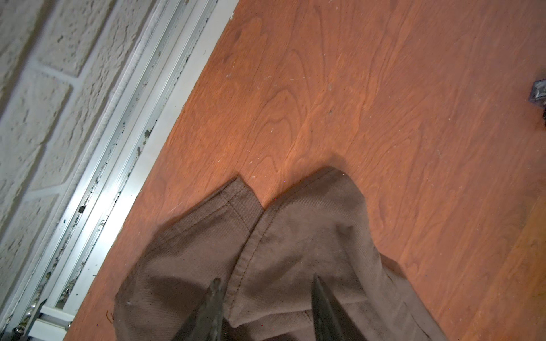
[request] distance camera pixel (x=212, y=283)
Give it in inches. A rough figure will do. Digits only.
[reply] 8
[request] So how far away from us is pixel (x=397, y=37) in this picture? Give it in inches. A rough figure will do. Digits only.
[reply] 9
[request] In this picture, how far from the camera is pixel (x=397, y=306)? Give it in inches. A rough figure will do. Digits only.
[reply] 11
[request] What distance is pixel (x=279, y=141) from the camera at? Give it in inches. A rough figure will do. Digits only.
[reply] 9
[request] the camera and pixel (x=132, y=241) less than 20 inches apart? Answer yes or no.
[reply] Yes.
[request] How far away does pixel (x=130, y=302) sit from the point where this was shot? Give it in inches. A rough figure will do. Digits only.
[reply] 8
